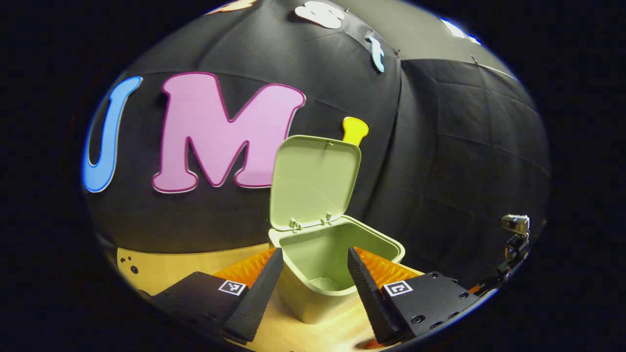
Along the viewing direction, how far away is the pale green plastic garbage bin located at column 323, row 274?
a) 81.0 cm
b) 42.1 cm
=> b) 42.1 cm
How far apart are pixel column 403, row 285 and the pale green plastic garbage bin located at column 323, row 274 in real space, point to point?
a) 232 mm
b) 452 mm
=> b) 452 mm
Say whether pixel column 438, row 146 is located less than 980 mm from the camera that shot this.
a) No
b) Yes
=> b) Yes
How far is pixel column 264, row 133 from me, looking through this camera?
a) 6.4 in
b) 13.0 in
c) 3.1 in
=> b) 13.0 in
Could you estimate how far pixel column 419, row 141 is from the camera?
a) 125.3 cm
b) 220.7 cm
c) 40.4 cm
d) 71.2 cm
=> d) 71.2 cm
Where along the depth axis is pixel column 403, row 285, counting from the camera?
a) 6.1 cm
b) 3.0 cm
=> a) 6.1 cm
